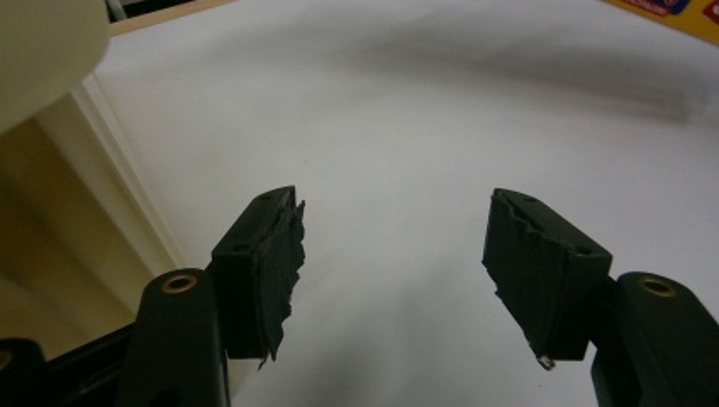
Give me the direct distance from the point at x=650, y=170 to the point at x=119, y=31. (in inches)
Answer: 19.3 in
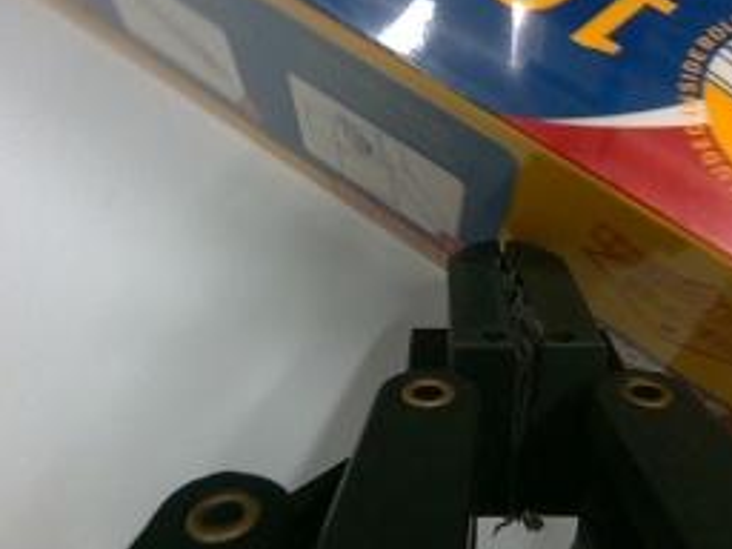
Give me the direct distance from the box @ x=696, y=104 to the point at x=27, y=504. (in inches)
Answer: 6.2 in
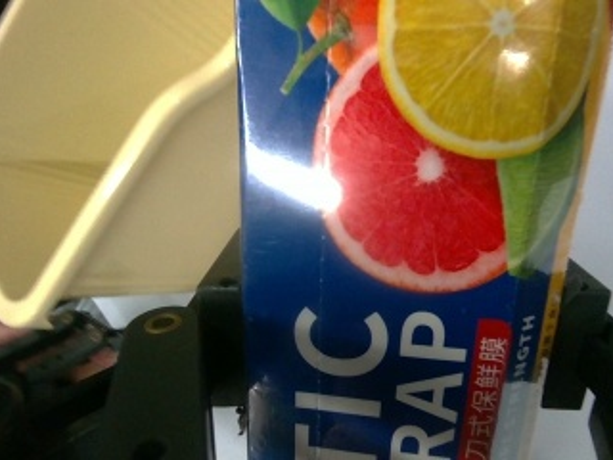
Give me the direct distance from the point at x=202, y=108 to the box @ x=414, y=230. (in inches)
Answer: 7.1 in
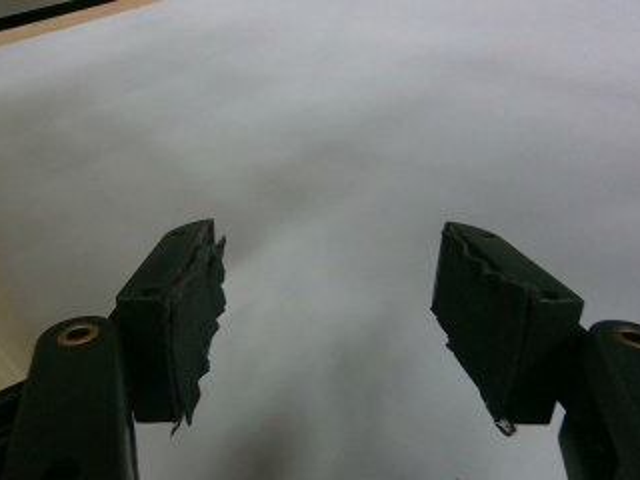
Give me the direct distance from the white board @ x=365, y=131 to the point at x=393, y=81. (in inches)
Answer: 2.9 in
